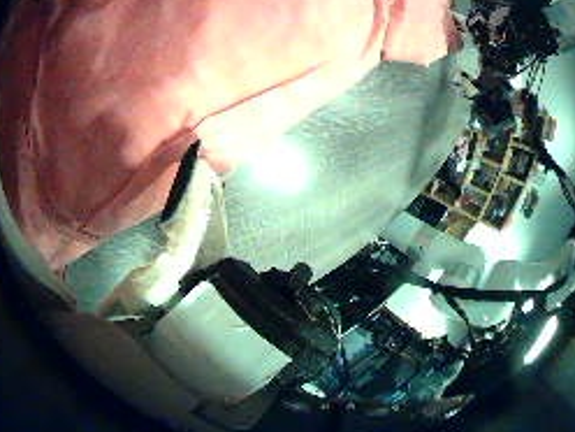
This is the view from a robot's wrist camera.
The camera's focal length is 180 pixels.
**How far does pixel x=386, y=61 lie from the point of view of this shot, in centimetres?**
It's 9.9 cm away.

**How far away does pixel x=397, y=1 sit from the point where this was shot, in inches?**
It's roughly 2.0 in from the lens.

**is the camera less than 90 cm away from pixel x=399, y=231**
yes

